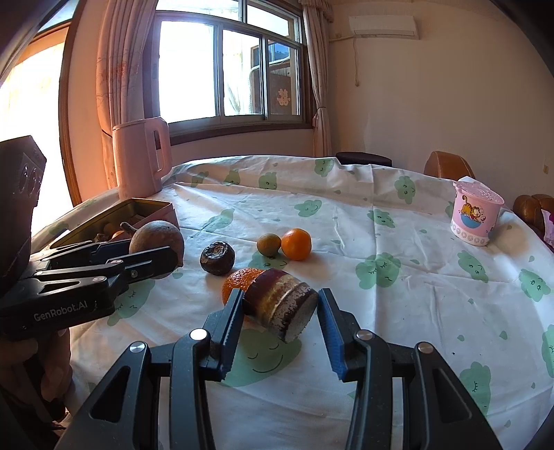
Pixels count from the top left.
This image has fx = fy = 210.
[request] Which of the spot at pixel (x=422, y=83) or the cut brown chunk seen at (x=282, y=305) is the shorter distance from the camera?
[reply] cut brown chunk seen at (x=282, y=305)
[request] Which of the spot at pixel (x=427, y=180) or the spot at pixel (x=342, y=105) is the shorter distance from the camera?
[reply] spot at pixel (x=427, y=180)
[request] Which of the spot at pixel (x=341, y=64) or the spot at pixel (x=131, y=251) is the shorter distance from the camera?
[reply] spot at pixel (x=131, y=251)
[request] Which of the spot at pixel (x=243, y=140) or the spot at pixel (x=379, y=290) is the shorter distance from the camera?
[reply] spot at pixel (x=379, y=290)
[request] The spot at pixel (x=427, y=180) from the cut brown chunk seen at (x=282, y=305), distance (millimetres)?
[reply] 422
[request] What's the straight distance from the spot at pixel (x=243, y=140) over to the spot at pixel (x=341, y=64) (millimetres)?
[reply] 1685
[request] How far is the spot at pixel (x=342, y=105) away from the spot at pixel (x=422, y=83) (millimetres)?
[reply] 1041
